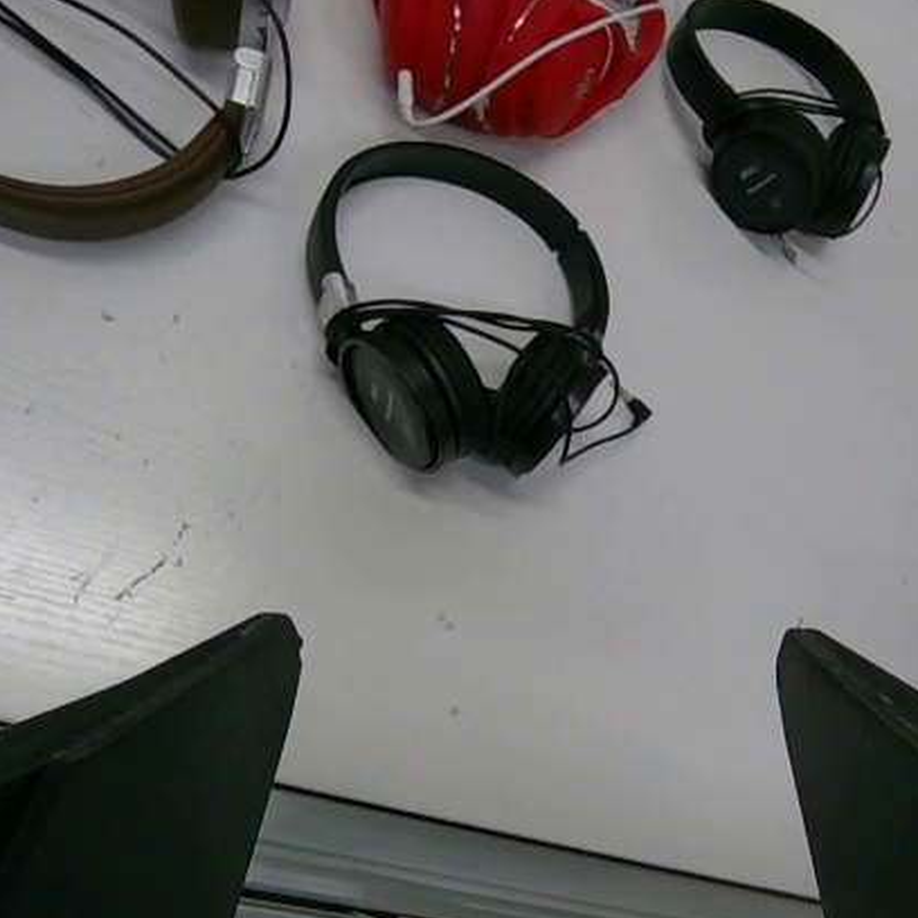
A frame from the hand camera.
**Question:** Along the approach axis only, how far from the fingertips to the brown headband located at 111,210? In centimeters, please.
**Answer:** 23 cm or so.

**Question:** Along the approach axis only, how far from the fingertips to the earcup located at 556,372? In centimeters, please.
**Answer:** 21 cm or so.

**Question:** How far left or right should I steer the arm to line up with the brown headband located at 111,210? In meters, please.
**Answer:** Something like 0.17 m to the left.

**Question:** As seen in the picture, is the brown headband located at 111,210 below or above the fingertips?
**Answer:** The brown headband located at 111,210 appears above the fingertips in the picture.

